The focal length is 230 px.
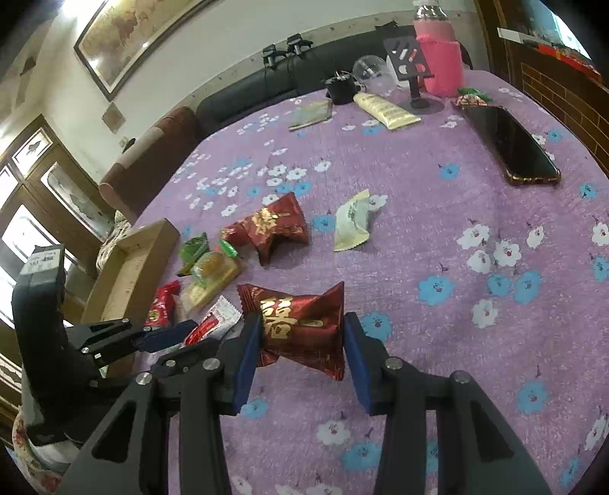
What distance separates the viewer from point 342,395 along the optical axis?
0.124m

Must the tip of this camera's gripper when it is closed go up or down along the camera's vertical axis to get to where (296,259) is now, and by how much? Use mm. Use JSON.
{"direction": "up", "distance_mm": 35}

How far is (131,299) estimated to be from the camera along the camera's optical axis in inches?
9.02

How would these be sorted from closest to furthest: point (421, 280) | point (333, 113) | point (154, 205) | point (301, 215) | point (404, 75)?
1. point (421, 280)
2. point (301, 215)
3. point (404, 75)
4. point (333, 113)
5. point (154, 205)

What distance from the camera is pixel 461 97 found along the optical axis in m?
0.224

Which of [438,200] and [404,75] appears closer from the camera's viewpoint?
[438,200]

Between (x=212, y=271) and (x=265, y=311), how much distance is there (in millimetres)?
118

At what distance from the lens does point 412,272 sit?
152 mm

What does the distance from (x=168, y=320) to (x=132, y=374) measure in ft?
0.351

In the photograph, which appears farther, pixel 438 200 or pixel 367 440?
pixel 438 200

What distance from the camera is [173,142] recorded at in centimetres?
134.7

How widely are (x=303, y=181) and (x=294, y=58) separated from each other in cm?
132.1

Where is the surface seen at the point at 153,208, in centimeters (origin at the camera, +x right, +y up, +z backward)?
(-35.4, 11.6, -46.4)

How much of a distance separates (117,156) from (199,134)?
153.9cm

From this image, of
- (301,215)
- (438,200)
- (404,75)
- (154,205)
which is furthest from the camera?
(154,205)

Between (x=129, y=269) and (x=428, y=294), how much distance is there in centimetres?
45.9

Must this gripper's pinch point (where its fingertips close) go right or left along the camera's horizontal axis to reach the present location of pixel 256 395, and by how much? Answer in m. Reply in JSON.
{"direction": "left", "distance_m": 0.035}

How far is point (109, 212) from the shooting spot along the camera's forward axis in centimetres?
242.8

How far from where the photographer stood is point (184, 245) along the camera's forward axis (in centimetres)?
23.6

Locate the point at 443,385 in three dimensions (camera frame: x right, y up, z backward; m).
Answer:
(0.048, -0.044, -0.061)

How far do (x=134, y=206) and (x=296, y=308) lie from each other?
58.19 inches

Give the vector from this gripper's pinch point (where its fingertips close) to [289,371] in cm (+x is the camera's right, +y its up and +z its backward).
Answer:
(-1.1, -4.2, -1.8)

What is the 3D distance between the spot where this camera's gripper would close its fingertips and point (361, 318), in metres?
0.043

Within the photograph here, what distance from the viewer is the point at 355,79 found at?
1.191 feet

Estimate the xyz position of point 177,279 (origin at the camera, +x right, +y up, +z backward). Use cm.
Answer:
(-16.0, -2.8, -26.6)

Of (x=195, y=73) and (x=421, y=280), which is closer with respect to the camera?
(x=421, y=280)

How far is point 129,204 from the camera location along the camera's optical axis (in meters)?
1.092
